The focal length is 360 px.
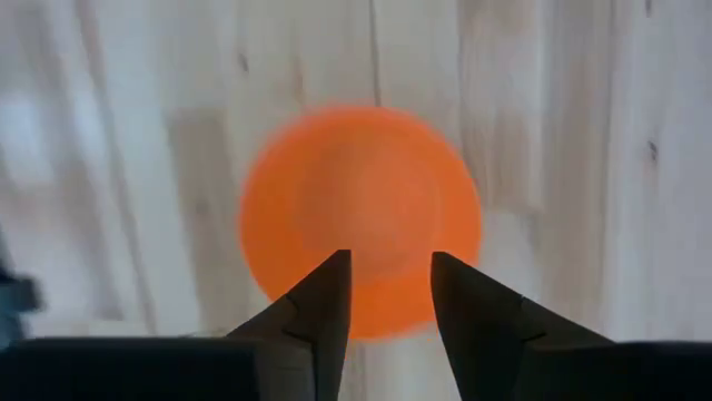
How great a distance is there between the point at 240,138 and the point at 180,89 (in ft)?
0.154

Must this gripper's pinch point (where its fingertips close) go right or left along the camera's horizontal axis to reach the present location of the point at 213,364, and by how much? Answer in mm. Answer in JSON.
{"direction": "left", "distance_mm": 25}

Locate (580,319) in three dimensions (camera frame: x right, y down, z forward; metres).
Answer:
(0.133, 0.069, 0.214)

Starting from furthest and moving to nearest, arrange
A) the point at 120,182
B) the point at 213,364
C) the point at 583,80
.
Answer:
the point at 120,182
the point at 583,80
the point at 213,364

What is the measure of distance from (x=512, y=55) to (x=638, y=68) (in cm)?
6.3

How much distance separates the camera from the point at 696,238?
0.197m

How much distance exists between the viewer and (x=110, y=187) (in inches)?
9.34

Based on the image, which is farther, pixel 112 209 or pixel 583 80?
pixel 112 209

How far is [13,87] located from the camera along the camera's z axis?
0.759 ft

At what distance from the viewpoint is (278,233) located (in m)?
0.210

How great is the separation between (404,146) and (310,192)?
6.0cm

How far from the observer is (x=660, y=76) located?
183 millimetres

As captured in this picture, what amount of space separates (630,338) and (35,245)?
398 millimetres

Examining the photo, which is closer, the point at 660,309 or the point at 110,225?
the point at 660,309

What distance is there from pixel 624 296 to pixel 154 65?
31.1cm

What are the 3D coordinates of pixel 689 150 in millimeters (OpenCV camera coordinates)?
(175, -28, 188)

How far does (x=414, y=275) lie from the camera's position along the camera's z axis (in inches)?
8.33

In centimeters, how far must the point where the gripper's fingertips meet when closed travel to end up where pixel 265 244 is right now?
10.9

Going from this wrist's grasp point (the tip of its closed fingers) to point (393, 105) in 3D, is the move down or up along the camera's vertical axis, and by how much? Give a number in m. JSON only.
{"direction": "up", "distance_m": 0.074}

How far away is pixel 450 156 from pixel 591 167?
77mm

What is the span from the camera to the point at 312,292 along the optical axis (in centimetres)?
7.6

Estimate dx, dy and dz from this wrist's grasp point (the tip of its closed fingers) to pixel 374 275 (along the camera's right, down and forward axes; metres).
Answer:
(0.000, 0.025, 0.112)

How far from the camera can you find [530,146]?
198mm

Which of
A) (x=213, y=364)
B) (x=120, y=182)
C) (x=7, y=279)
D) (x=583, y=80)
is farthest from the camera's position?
(x=7, y=279)

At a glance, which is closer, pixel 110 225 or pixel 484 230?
pixel 484 230

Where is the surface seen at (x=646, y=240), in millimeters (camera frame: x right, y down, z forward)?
(162, 20, 200)

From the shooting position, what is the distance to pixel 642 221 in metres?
0.199
